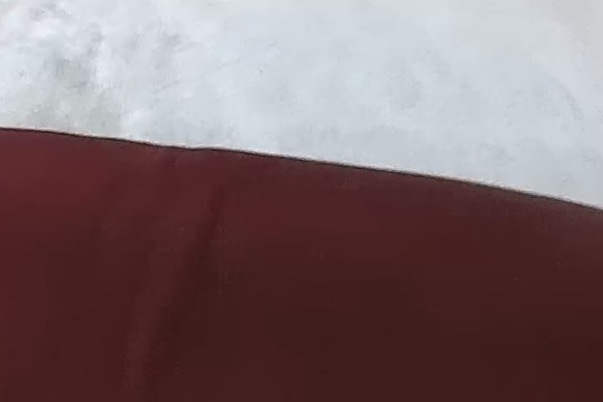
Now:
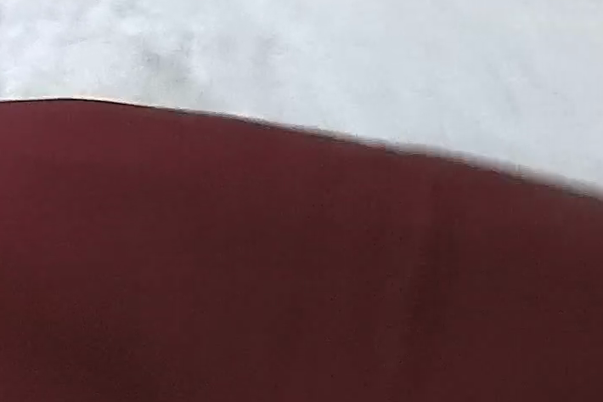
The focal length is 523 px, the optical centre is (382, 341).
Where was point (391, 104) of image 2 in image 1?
[288, 102]
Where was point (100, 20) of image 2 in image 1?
[17, 25]
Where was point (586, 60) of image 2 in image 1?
[506, 49]
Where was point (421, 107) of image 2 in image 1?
[320, 104]
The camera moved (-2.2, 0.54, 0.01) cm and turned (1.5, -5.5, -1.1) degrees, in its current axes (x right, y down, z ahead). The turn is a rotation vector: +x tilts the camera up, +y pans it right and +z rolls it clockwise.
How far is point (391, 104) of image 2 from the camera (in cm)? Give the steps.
In image 1: (288, 102)
Lens distortion: too large to triangulate
Estimated depth ≈ 21.1 cm
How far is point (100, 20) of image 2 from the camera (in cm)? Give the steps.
In image 1: (17, 25)
Lens distortion: too large to triangulate
Estimated depth ≈ 22.1 cm
